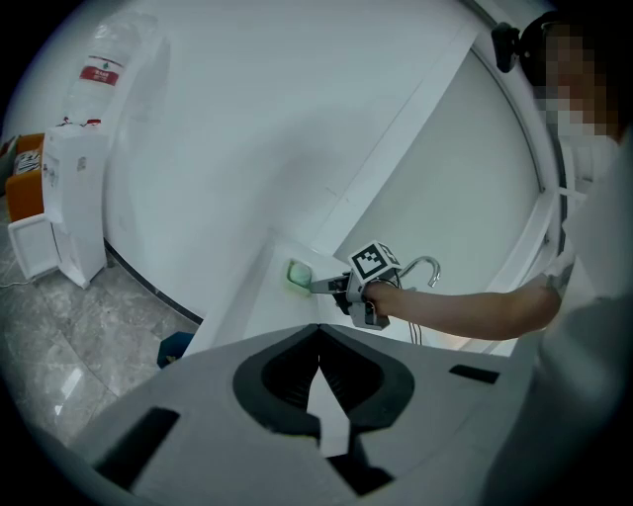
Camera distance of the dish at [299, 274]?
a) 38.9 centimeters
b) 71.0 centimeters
a

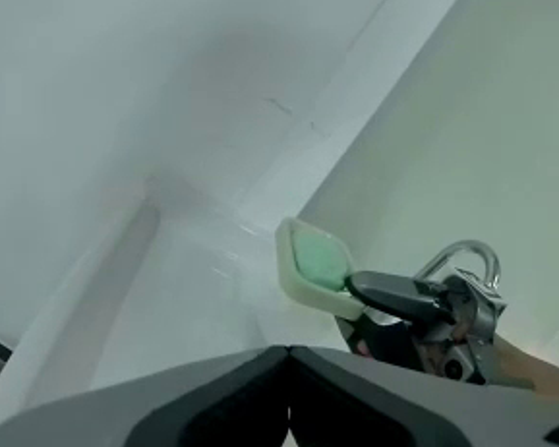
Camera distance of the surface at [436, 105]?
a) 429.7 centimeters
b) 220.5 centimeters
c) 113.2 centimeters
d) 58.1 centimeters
d

